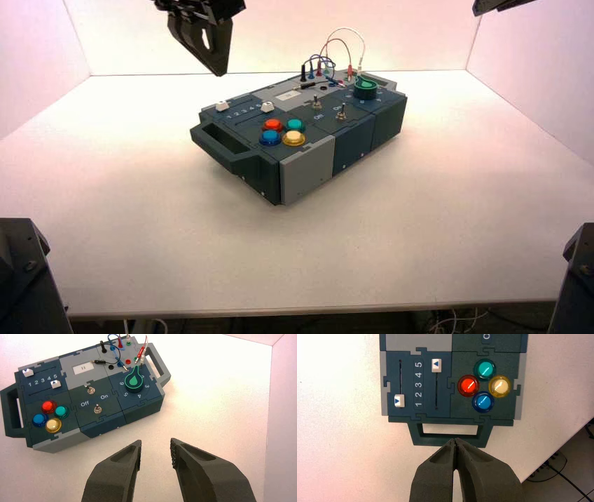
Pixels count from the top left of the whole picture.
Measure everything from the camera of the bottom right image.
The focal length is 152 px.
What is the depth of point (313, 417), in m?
0.346
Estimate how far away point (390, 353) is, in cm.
23.2
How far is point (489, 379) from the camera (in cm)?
23.1
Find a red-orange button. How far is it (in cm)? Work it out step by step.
Pixel: (468, 386)
Endpoints: (468, 374), (468, 397)
Apparent size = 397 - 374 = 23 px
True size ≈ 3.4 cm
Depth = focal length · true size / apparent size = 152 · 3.4 / 23 = 22.5 cm
